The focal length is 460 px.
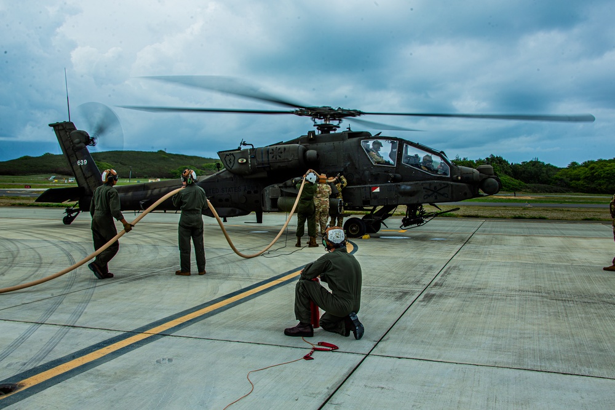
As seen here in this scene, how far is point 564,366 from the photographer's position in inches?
157

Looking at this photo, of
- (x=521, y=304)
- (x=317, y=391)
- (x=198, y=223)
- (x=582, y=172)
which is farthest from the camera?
(x=582, y=172)

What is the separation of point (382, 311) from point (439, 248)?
225 inches

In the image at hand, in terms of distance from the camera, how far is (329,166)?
13.2m

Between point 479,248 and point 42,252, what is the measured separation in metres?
10.1

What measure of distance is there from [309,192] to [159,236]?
16.3ft

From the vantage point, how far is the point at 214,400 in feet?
11.1

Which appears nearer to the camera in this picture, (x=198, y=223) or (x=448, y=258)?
(x=198, y=223)

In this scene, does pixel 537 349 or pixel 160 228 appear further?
pixel 160 228

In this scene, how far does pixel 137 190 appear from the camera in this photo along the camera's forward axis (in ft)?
51.4

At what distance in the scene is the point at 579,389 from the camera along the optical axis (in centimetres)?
353

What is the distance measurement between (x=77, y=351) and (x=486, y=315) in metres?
4.50

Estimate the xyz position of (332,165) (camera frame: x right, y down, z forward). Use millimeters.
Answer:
(713, -1144, 13203)

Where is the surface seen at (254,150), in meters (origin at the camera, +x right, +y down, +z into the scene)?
(-1.59, -1.62, 13.81)

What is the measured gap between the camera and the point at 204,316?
5.53 meters

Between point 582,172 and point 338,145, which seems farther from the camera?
point 582,172

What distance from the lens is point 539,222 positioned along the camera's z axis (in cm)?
1769

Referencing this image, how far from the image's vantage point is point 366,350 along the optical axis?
14.4 feet

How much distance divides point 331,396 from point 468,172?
392 inches

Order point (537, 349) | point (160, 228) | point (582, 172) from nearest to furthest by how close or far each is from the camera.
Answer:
1. point (537, 349)
2. point (160, 228)
3. point (582, 172)

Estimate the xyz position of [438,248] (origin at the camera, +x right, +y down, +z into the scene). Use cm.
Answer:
(312, 104, 1102)

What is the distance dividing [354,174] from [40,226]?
11342 mm

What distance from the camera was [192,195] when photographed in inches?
319
